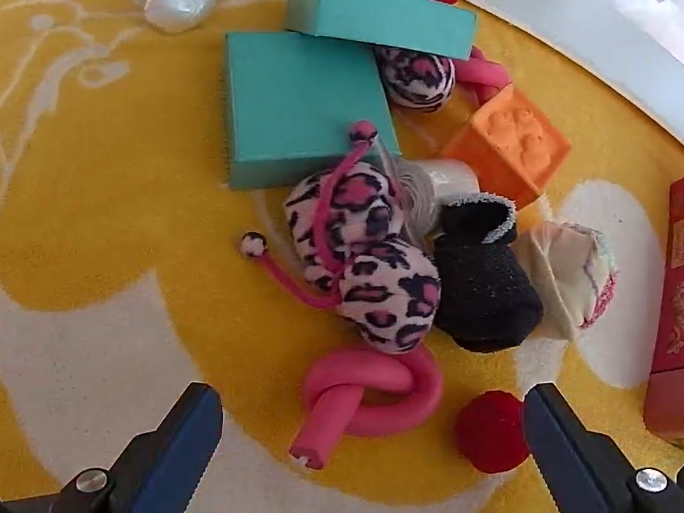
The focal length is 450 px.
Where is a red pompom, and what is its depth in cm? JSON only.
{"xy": [493, 429], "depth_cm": 19.5}
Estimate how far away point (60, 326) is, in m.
0.17
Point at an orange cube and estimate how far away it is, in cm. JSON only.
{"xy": [511, 143], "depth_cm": 22.2}
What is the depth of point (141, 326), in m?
0.18
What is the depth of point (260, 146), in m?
0.19
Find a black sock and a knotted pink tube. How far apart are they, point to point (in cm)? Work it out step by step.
Black sock: at (478, 271), depth ≈ 19.9 cm
Knotted pink tube: at (365, 399), depth ≈ 20.2 cm
Offset across the image ≈ 7.8 cm
Depth offset = 20.2 - 19.9 = 0.3 cm
Straight-line distance = √(offset across the image² + depth offset²) = √(7.8² + 0.3²) = 7.8 cm
